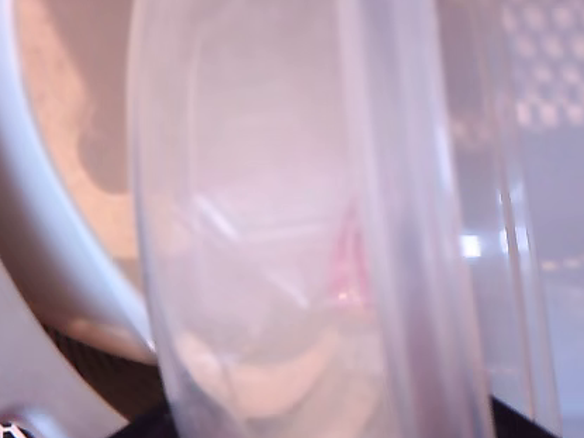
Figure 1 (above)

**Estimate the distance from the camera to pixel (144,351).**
The picture puts pixel (144,351) at a depth of 15.2 cm.

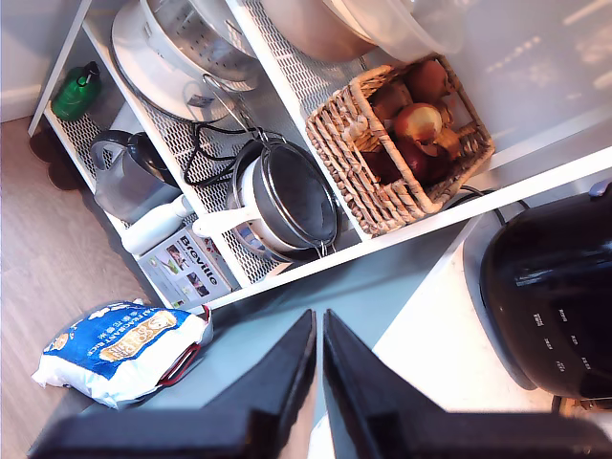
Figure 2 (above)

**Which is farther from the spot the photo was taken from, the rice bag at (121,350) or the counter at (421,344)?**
Of the rice bag at (121,350) and the counter at (421,344), the one with the larger depth is the rice bag.

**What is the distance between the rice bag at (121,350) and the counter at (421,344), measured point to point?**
The segment joining the rice bag at (121,350) and the counter at (421,344) has a length of 68.1 cm.

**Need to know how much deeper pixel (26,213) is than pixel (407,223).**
The depth gap between pixel (407,223) and the farther pixel (26,213) is 52.6 cm.

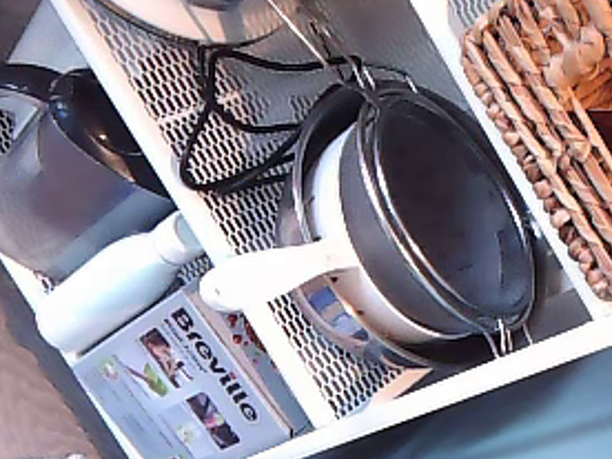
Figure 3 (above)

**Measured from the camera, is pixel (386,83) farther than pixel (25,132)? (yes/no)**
no

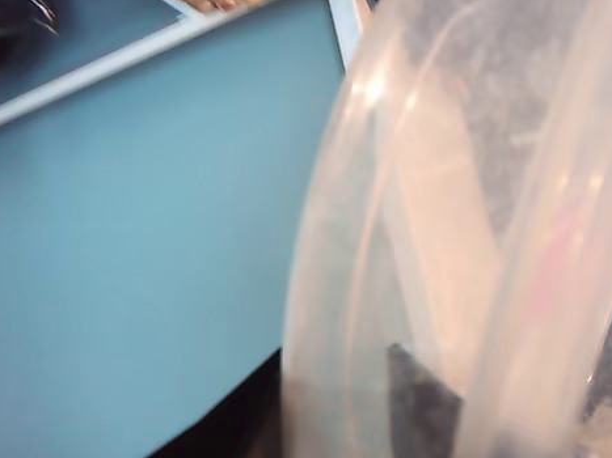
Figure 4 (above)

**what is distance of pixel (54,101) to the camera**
The camera sees pixel (54,101) at a depth of 60.9 cm.

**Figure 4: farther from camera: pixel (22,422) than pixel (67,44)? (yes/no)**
yes

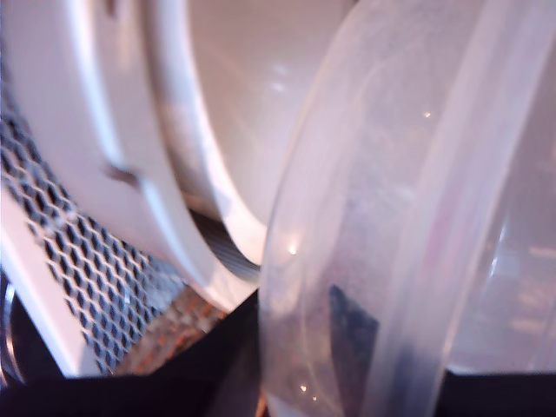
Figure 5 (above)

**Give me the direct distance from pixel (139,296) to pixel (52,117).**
The distance of pixel (139,296) from pixel (52,117) is about 16.3 cm.

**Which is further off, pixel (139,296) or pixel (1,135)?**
Of pixel (139,296) and pixel (1,135), the camera is farther from pixel (139,296).

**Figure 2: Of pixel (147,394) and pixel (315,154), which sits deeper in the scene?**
For pixel (147,394) versus pixel (315,154), the deeper object is pixel (147,394).

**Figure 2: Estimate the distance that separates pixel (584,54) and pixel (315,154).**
The real-world distance between pixel (584,54) and pixel (315,154) is approximately 41.4 cm.

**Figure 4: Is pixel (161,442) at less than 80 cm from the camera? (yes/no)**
yes

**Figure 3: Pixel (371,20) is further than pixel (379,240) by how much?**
Depth-wise, pixel (371,20) exceeds pixel (379,240) by 18.8 cm.

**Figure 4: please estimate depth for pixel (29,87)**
The depth of pixel (29,87) is 53.4 cm.

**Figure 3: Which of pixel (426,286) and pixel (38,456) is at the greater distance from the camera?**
Of the pair pixel (426,286) and pixel (38,456), the one farther out is pixel (38,456).

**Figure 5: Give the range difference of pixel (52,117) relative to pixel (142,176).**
The distance from the camera to pixel (52,117) minus the distance to pixel (142,176) comes out to 3.1 cm.

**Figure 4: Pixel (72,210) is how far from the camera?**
Seen from the camera, pixel (72,210) lies at a depth of 59.0 cm.

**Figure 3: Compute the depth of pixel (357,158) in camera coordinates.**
Relative to the camera, pixel (357,158) sits at a depth of 75.5 cm.

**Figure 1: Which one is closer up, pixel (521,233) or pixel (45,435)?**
Of pixel (521,233) and pixel (45,435), nearest the camera position is pixel (45,435).

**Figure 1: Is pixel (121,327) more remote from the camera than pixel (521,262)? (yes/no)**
no

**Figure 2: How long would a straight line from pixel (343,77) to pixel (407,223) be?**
Taking depth into account, pixel (343,77) and pixel (407,223) are 27.7 cm apart.

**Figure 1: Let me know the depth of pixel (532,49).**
The estimated depth of pixel (532,49) from the camera is 35.5 cm.

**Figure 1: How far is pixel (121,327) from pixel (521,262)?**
The 3D distance between pixel (121,327) and pixel (521,262) comes to 33.8 cm.

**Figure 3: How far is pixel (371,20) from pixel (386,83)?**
From pixel (371,20) to pixel (386,83) it is 11.8 cm.

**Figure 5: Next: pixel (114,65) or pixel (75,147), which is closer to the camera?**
Looking at pixel (114,65) and pixel (75,147), the camera sits closer to pixel (114,65).

